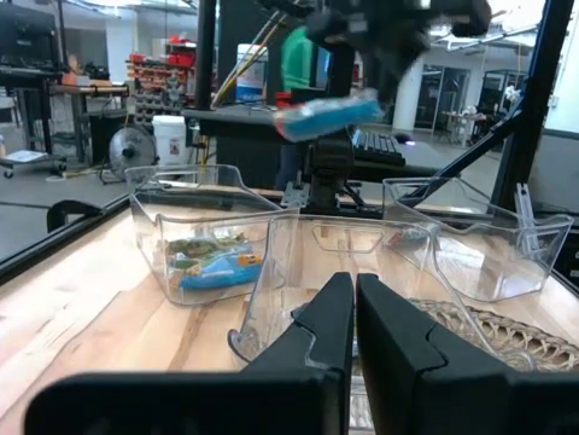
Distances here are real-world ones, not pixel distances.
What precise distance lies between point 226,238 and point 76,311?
18.4 cm

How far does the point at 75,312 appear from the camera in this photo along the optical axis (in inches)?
17.19

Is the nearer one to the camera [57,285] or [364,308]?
[364,308]

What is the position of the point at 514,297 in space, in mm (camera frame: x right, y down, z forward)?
(331, 118, 548)

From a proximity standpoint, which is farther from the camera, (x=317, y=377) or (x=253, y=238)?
(x=253, y=238)

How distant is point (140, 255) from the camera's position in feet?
1.872

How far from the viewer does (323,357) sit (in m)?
0.061

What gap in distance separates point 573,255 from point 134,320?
128.2 cm

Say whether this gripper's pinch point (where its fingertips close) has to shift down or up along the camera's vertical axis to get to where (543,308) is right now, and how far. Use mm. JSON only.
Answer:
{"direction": "down", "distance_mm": 109}

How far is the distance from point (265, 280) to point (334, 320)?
13.92 inches

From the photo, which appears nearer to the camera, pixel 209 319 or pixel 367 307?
pixel 367 307

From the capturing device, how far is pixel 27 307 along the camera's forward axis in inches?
17.33

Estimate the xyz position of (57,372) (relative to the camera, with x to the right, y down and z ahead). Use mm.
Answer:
(-201, 135, 351)

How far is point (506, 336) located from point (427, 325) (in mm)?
457

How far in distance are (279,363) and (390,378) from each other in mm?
23

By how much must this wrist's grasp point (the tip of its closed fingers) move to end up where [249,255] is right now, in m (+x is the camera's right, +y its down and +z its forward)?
(-0.070, 0.030, 0.411)

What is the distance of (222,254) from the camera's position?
509 millimetres

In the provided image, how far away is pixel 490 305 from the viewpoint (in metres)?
0.527

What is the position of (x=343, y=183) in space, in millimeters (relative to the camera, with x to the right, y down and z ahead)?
(110, -69, 785)

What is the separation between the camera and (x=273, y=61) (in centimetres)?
136.4

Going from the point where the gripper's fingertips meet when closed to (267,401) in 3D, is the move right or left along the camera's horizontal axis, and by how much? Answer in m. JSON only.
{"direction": "left", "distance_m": 0.020}

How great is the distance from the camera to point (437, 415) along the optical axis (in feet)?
0.163

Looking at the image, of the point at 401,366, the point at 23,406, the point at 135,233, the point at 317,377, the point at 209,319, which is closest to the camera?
the point at 317,377

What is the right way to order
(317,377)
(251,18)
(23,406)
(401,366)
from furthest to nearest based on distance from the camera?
(251,18)
(23,406)
(401,366)
(317,377)

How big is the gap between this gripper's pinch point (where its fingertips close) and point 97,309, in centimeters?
41.1

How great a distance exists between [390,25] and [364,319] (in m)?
0.359

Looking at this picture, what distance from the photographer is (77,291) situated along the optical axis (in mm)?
473
